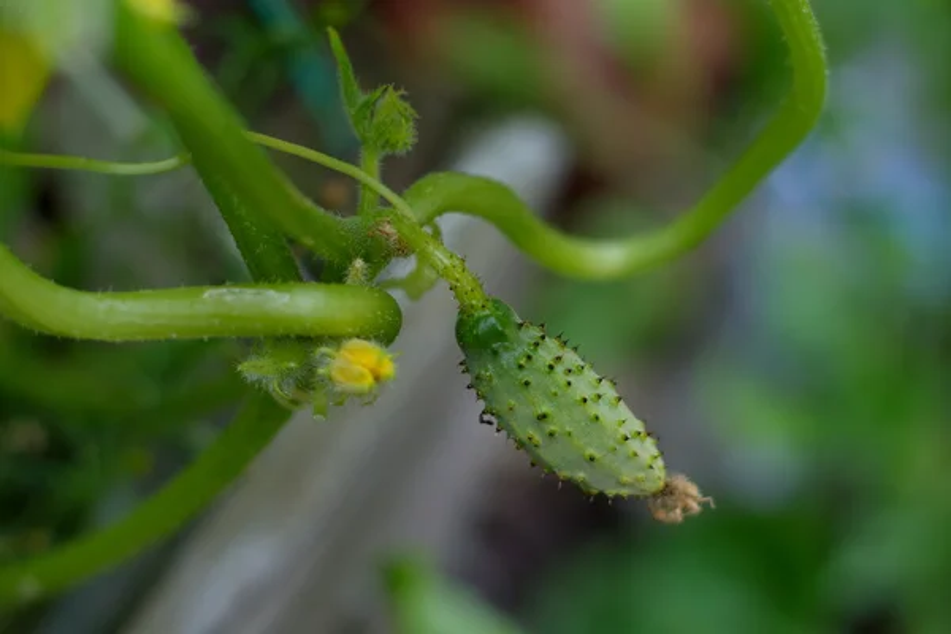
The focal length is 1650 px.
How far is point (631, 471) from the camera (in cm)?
25.5
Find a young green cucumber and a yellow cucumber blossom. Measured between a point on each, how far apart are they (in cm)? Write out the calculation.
Young green cucumber: at (557, 404), depth ≈ 25.2 cm
Yellow cucumber blossom: at (360, 366), depth ≈ 23.7 cm
Gap in the image plane ≈ 3.0 cm
Depth gap = 25.2 - 23.7 = 1.5 cm
Total distance = √(gap in the image plane² + depth gap²) = √(3.0² + 1.5²) = 3.4 cm
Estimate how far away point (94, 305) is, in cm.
23.9
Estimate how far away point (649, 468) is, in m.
0.26
